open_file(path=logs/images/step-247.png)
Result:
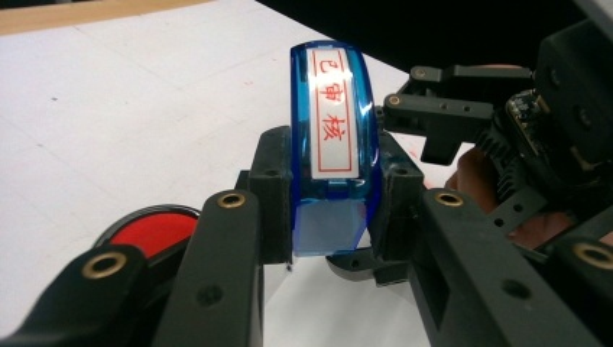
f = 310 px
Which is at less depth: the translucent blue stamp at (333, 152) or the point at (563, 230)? The translucent blue stamp at (333, 152).
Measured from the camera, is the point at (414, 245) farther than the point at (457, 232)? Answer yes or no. Yes.
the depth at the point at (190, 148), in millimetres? Approx. 241 millimetres.
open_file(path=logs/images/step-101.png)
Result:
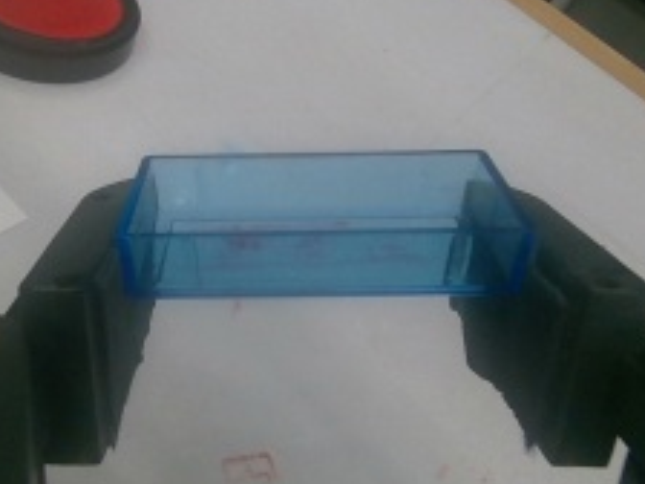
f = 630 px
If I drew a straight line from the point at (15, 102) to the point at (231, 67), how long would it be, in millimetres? Approx. 88 millimetres.
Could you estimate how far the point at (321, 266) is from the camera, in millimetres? Approx. 72 millimetres.
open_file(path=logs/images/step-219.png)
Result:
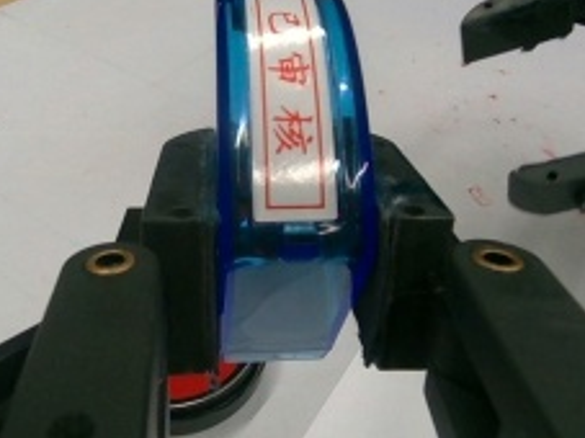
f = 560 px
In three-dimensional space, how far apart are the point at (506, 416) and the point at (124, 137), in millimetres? Approx. 266 millimetres.
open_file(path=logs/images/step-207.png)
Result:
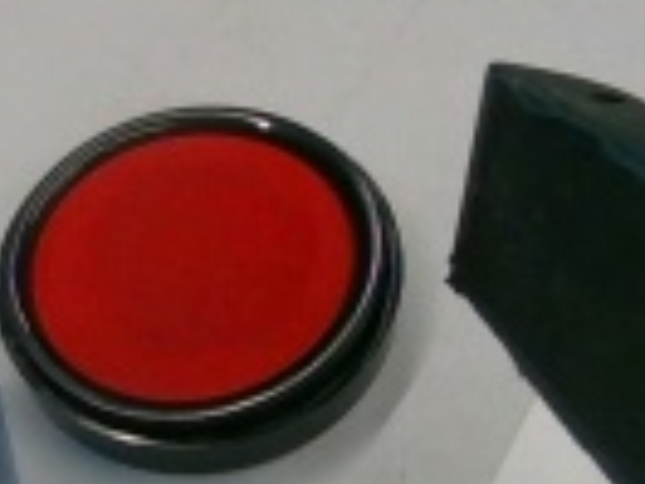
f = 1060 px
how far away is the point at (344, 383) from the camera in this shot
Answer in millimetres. Approx. 171 millimetres.
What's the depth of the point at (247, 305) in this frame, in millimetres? Approx. 177 millimetres.
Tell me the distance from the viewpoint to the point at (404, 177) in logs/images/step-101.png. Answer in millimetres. Approx. 85 millimetres.
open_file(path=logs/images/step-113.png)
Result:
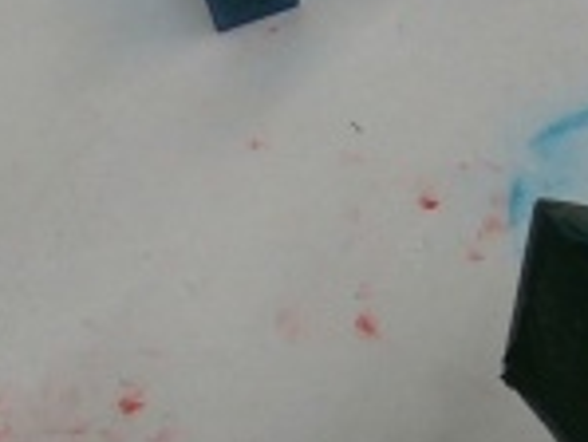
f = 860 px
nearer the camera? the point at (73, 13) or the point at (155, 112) The point at (155, 112).
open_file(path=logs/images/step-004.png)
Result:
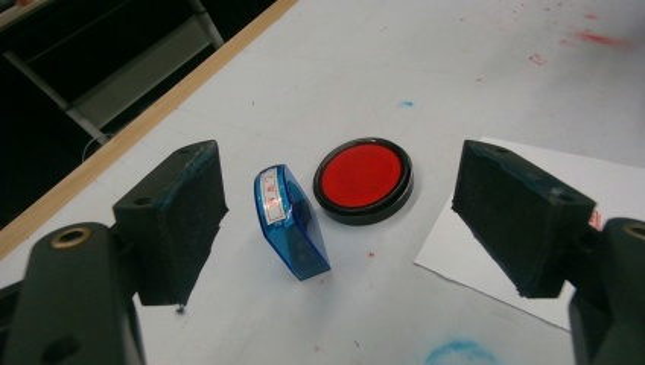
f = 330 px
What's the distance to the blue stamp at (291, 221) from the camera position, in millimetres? Approx. 167 millimetres.
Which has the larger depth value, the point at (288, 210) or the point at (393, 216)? The point at (393, 216).
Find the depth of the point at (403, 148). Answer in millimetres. Approx. 247 millimetres.
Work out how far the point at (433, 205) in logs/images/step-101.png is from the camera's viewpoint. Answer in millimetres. Approx. 87 millimetres.
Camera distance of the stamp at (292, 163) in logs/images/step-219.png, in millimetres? Approx. 92 millimetres.
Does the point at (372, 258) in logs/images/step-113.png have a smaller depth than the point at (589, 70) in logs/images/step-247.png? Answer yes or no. No.
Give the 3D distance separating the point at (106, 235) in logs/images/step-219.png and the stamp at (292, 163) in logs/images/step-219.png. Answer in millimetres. Approx. 175 millimetres.
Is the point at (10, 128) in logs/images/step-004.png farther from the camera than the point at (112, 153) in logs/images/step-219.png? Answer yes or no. Yes.
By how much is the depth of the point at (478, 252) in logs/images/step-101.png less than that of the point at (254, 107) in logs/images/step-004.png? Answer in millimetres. 272 millimetres.
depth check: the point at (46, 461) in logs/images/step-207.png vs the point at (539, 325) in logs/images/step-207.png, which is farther The point at (46, 461) in logs/images/step-207.png.
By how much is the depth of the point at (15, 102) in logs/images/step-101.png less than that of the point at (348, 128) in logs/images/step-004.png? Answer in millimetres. 89 millimetres.
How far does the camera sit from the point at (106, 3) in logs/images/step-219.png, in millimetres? Approx. 399 millimetres.
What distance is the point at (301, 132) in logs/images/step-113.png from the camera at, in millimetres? Approx. 191 millimetres.
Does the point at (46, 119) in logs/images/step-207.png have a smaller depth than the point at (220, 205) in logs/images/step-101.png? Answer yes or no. No.
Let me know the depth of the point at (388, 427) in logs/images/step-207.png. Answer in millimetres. Approx. 179 millimetres.
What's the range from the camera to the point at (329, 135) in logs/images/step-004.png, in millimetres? Approx. 281 millimetres.
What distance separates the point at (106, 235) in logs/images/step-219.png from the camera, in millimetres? Approx. 244 millimetres.
